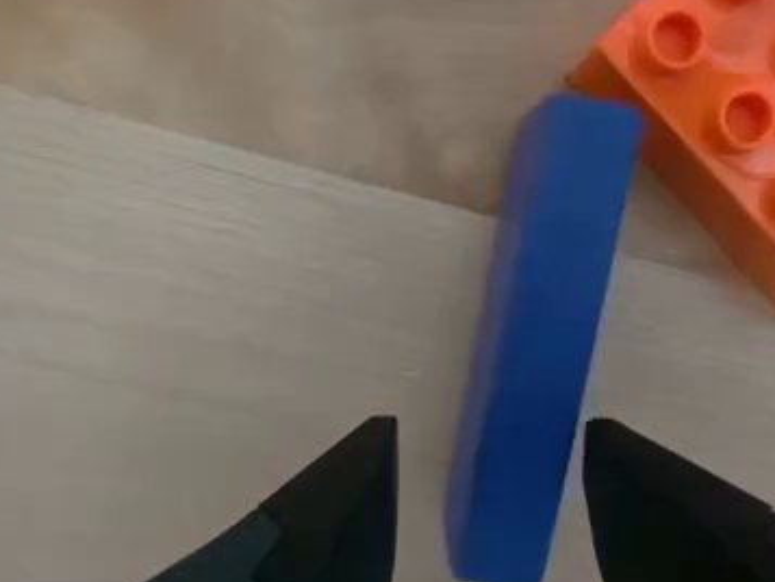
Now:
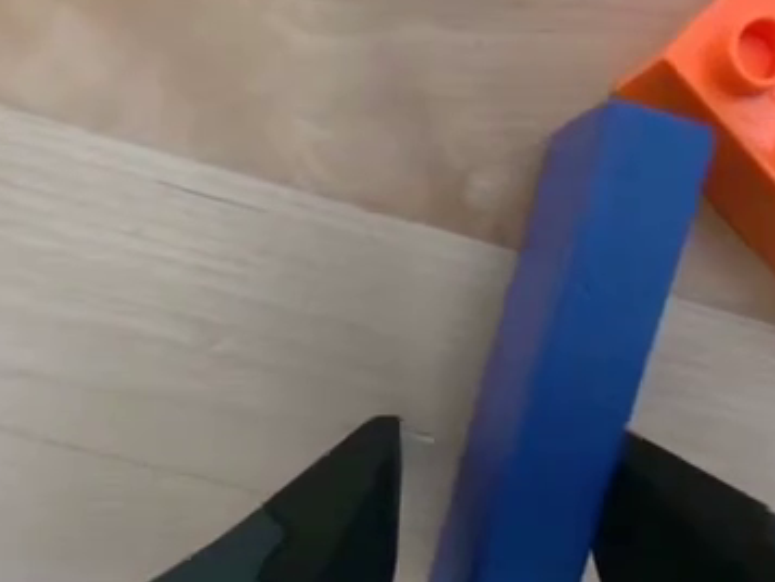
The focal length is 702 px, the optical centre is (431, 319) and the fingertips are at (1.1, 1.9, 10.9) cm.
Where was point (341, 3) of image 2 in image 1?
[330, 0]
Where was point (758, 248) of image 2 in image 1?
[688, 205]
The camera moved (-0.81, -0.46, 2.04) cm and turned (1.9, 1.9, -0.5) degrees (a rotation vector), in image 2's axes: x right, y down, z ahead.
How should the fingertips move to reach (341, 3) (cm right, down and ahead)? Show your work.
In image 1: (330, 0)
Lens distortion: small
Corrected for the turn = (330, 0) rotated by (-1.9, -1.9, 0.5) degrees = (310, 25)
Disparity in x = 310 - 341 = -31 px
Pixels from centre = 310 - 431 = -121 px
Depth = (focal length * move right - pixels from centre * move ahead) / disparity = (702 * (-0.81) - (-121) * 2.04) / (-31) = (-568.62 - (-246.84)) / (-31) = -321.78 / (-31) = 10.4 cm
Right of the camera = (x - centre x) * depth / focal length = (341 - 431) * 10.4 / 702 = -1.3 cm
Down from the camera = (y - centre y) * depth / focal length = (3 - 319) * 10.4 / 702 = -4.7 cm
From the fingertips = (right, down, depth) - fingertips = (-1.3, -4.7, 10.4) - (1.1, 1.9, 10.9) = (-2.4, -6.6, -0.5) cm
Is that point where the fingertips would close? no
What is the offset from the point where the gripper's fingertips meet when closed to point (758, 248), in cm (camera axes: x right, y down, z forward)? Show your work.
In image 1: (688, 205)
Lens distortion: small
Corrected for the turn = (688, 205) rotated by (-1.9, -1.9, 0.5) degrees = (662, 232)
Disparity in x = 662 - 758 = -96 px
Pixels from centre = 662 - 431 = 231 px
Depth = (focal length * move right - pixels from centre * move ahead) / disparity = (702 * (-0.81) - 231 * 2.04) / (-96) = (-568.62 - 471.24) / (-96) = -1039.86 / (-96) = 10.8 cm
Right of the camera = (x - centre x) * depth / focal length = (758 - 431) * 10.8 / 702 = 5.0 cm
Down from the camera = (y - centre y) * depth / focal length = (248 - 319) * 10.8 / 702 = -1.1 cm
From the fingertips = (right, down, depth) - fingertips = (5.0, -1.1, 10.8) - (1.1, 1.9, 10.9) = (3.9, -3.0, -0.1) cm
Is that point where the fingertips would close? no
